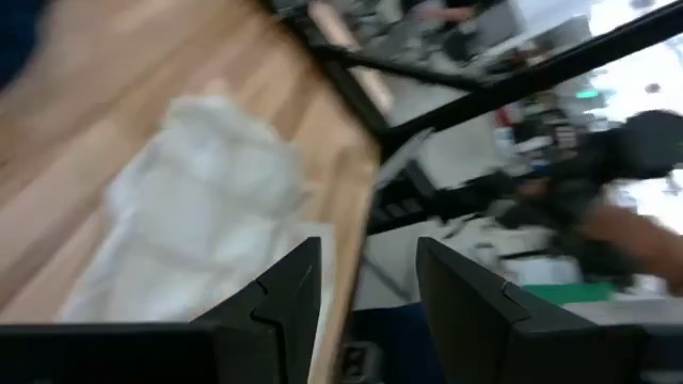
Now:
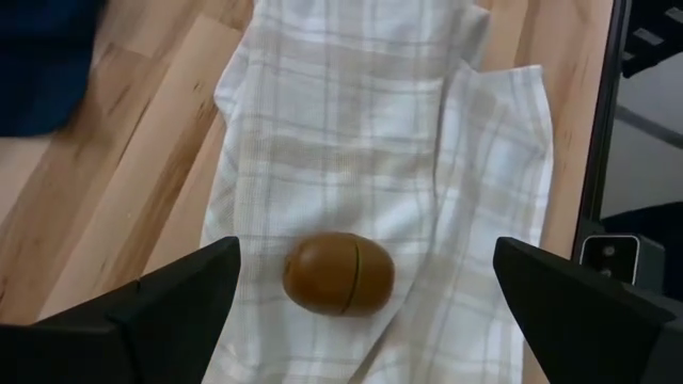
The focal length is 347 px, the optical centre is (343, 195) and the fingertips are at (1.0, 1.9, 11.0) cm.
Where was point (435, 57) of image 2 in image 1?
[277, 204]
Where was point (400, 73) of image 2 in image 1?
[255, 210]
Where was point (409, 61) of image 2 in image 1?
[262, 203]
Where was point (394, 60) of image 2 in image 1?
[253, 200]
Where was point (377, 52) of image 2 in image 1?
[243, 193]
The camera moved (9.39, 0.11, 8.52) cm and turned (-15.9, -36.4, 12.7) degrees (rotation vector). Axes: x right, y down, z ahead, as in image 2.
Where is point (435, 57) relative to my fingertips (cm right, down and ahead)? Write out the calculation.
Match in image 1: (277, 204)
Lens distortion: small
With the camera's turn undone = (277, 204) rotated by (15.9, 36.4, -12.7) degrees = (503, 88)
Disparity in x = 503 - 435 = 68 px
Pixels from centre = 503 - 343 = 160 px
Depth = (focal length × move right - pixels from centre × move ahead) / disparity = (347 × 9.39 - 160 × 8.52) / 68 = (3258.33 - 1363.2) / 68 = 1895.13 / 68 = 27.9 cm
Right of the camera = (x - centre x) × depth / focal length = (435 - 343) × 27.9 / 347 = 7.4 cm
Down from the camera = (y - centre y) × depth / focal length = (57 - 195) × 27.9 / 347 = -11.1 cm
From the fingertips = (right, down, depth) - fingertips = (7.4, -11.1, 27.9) - (1.0, 1.9, 11.0) = (6.4, -13.0, 16.9) cm
Would the fingertips close on that exact spot? no
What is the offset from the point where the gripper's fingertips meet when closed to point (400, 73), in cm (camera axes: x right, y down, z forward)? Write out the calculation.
Match in image 1: (255, 210)
Lens distortion: small
With the camera's turn undone = (255, 210) rotated by (15.9, 36.4, -12.7) degrees = (479, 102)
Disparity in x = 479 - 400 = 79 px
Pixels from centre = 479 - 343 = 136 px
Depth = (focal length × move right - pixels from centre × move ahead) / disparity = (347 × 9.39 - 136 × 8.52) / 79 = (3258.33 - 1158.72) / 79 = 2099.61 / 79 = 26.6 cm
Right of the camera = (x - centre x) × depth / focal length = (400 - 343) × 26.6 / 347 = 4.4 cm
Down from the camera = (y - centre y) × depth / focal length = (73 - 195) × 26.6 / 347 = -9.4 cm
From the fingertips = (right, down, depth) - fingertips = (4.4, -9.4, 26.6) - (1.0, 1.9, 11.0) = (3.4, -11.3, 15.6) cm
Would the fingertips close on that exact spot? no
